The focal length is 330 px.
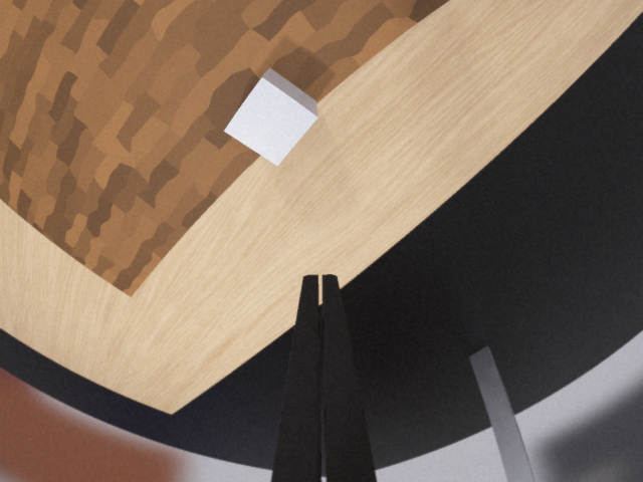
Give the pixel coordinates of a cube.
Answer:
(273, 117)

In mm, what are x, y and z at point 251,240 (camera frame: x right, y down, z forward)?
(-64, 0, 294)

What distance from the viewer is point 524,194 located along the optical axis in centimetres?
123.7

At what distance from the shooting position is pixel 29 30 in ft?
0.486

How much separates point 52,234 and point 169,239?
0.152 meters

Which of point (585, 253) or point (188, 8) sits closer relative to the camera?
point (188, 8)

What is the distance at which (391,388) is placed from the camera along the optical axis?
7.433 ft

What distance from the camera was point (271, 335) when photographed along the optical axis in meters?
0.387

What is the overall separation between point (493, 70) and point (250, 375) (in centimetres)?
219.5

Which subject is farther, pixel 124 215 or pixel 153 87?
pixel 124 215

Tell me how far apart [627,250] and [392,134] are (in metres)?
2.386

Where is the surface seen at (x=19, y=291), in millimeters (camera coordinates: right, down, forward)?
(-446, 75, 332)

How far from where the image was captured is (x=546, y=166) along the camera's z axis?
114.8cm

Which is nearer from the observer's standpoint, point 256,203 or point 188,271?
point 256,203

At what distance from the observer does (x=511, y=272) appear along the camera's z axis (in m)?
1.542

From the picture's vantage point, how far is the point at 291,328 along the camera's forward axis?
1718mm

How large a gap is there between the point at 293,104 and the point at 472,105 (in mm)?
142

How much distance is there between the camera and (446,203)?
125.6 centimetres
